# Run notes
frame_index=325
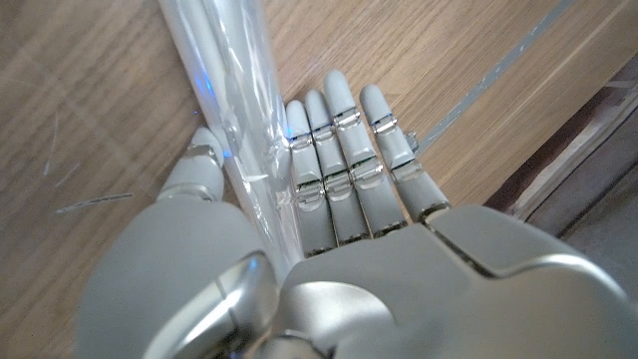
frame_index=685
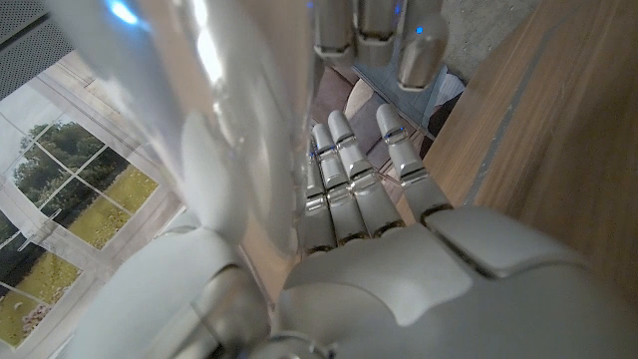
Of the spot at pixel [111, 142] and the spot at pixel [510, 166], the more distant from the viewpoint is the spot at pixel [111, 142].
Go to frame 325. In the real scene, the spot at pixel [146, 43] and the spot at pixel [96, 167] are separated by 74 millimetres, point to point.
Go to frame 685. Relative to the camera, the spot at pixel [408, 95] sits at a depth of 629 millimetres.
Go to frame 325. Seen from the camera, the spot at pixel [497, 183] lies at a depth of 427 millimetres.
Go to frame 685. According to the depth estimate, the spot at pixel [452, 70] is 670 millimetres from the camera.
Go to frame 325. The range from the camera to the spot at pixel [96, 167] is 133 millimetres.
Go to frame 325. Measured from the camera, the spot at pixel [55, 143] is 119 millimetres away.
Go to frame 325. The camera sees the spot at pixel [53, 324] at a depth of 167 millimetres.
